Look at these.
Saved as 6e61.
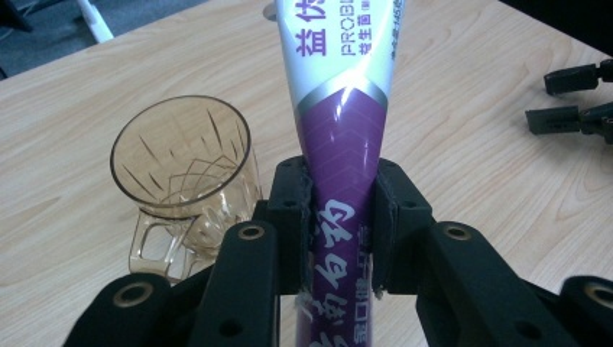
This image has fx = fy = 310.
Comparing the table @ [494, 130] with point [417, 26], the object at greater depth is point [417, 26].
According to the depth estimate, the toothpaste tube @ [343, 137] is 3.5 inches from the camera.
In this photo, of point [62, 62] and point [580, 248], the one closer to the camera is point [580, 248].
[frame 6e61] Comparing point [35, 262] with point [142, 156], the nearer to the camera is point [142, 156].
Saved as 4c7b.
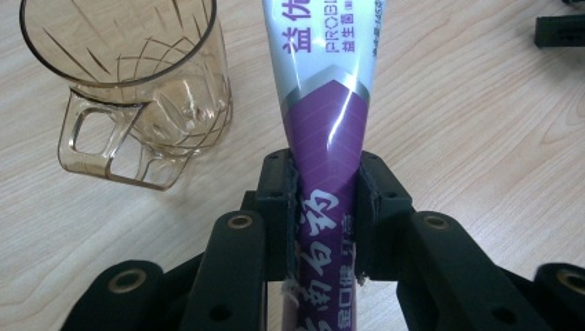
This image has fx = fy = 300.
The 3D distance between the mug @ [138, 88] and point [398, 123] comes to 7.1 inches.
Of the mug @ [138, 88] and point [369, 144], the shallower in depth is the mug @ [138, 88].
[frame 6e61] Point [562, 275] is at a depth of 9.2 inches.
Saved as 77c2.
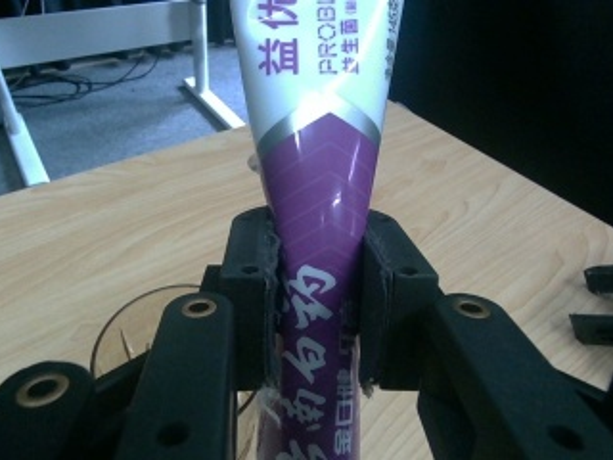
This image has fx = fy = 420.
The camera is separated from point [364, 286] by 3.6 inches.
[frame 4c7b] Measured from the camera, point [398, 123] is 9.0 inches away.
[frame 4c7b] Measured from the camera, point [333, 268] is 3.6 inches away.
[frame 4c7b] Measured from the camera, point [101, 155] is 4.7 inches away.
